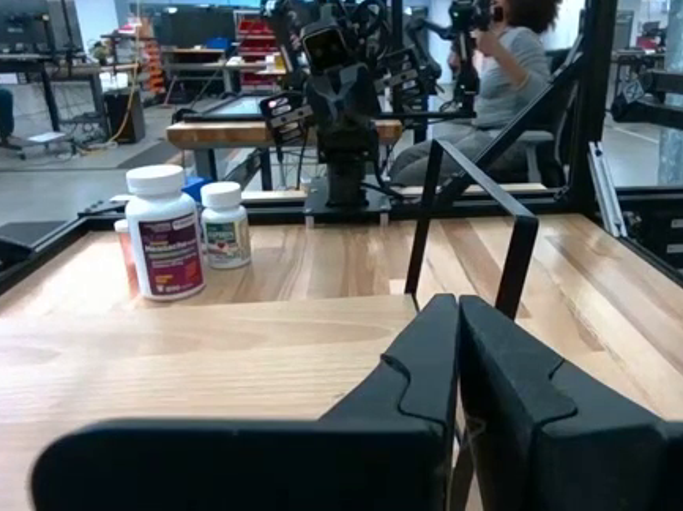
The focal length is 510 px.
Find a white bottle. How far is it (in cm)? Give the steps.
Position in the image: (164, 227)
Edges: (155, 167), (173, 298)
Apparent size = √((173 − 155)² + (298 − 167)²) = 132 px
Physical size ≈ 13.2 cm
Depth = focal length × physical size / apparent size = 510 × 13.2 / 132 = 51.0 cm
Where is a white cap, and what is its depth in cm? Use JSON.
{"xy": [153, 180], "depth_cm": 48.2}
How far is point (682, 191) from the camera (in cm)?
80.8
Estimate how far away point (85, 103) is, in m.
4.79
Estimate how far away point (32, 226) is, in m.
2.95
